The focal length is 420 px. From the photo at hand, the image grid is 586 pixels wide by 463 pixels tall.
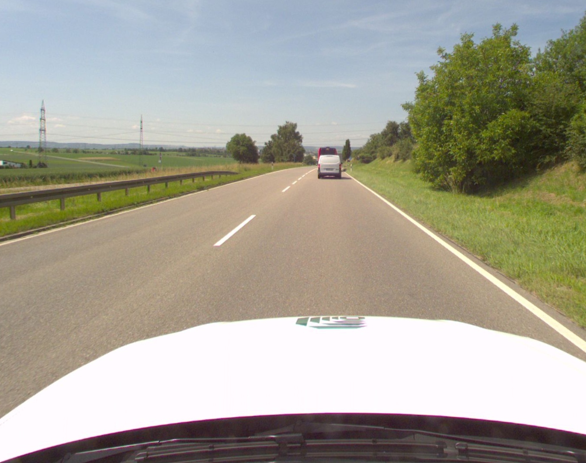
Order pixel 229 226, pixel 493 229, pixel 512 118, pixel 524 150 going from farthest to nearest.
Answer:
pixel 524 150 → pixel 512 118 → pixel 229 226 → pixel 493 229

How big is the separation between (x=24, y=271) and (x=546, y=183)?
15.4m

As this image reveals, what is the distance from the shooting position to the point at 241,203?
1473 cm

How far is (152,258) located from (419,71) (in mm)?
17440

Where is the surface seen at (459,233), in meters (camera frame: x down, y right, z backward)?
(0.03, 2.97, -7.43)

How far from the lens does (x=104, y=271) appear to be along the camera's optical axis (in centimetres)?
626

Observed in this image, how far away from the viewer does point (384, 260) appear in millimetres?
6413

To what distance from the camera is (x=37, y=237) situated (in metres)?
9.19

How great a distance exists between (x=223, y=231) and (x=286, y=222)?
1769mm

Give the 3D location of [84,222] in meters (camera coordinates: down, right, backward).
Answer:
(-0.31, -5.18, -11.21)

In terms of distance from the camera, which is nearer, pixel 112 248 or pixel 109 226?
pixel 112 248

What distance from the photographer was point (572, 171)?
14.0m

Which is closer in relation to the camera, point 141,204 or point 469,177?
point 141,204

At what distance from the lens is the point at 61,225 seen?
10.6 meters

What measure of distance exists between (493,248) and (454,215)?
3.39 meters

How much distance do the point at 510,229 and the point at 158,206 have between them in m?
10.9

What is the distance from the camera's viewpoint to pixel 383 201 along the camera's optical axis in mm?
14994

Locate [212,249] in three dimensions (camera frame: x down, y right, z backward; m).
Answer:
(0.25, -1.33, -7.46)

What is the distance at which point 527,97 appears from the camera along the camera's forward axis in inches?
622

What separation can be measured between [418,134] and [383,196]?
18.0 ft

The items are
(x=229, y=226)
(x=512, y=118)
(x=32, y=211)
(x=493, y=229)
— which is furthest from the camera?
(x=512, y=118)

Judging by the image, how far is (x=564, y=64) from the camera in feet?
57.6

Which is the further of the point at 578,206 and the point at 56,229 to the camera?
the point at 578,206
